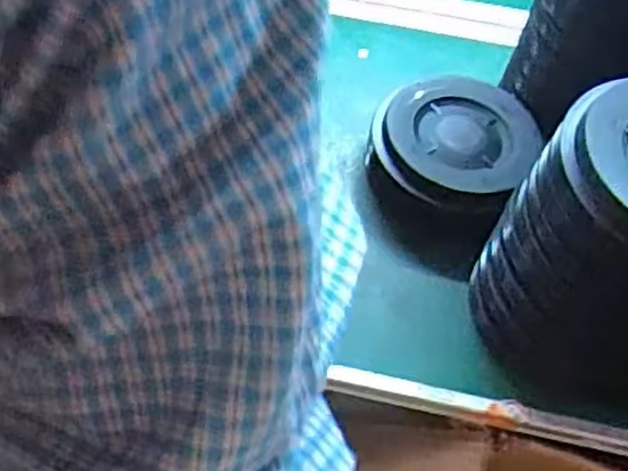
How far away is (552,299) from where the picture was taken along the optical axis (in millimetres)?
506

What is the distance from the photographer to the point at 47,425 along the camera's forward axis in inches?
7.15

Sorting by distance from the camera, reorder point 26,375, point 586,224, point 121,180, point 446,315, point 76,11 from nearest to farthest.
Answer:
point 76,11, point 121,180, point 26,375, point 586,224, point 446,315

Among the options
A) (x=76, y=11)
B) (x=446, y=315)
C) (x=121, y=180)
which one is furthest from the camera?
(x=446, y=315)

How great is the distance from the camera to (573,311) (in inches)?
19.83

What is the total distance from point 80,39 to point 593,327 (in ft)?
1.442

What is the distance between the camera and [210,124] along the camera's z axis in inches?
5.91

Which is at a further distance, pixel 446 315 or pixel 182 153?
pixel 446 315

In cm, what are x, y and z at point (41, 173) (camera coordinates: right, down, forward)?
(-5.0, -1.1, 13.6)

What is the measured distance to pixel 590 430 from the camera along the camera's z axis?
1.682ft

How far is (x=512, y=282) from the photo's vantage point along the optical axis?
0.527m

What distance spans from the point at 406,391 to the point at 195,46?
15.63 inches

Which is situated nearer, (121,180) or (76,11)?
(76,11)

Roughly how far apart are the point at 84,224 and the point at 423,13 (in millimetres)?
590

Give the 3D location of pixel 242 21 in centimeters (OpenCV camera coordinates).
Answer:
(-1.4, -4.3, 15.0)

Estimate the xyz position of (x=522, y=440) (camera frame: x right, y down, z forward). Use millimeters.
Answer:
(129, 128, 528)

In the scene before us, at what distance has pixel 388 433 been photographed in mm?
557

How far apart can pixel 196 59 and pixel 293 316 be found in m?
0.057

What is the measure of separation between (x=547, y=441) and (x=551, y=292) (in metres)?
0.095

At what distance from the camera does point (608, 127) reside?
42.9cm

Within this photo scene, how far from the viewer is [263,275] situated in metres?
0.160
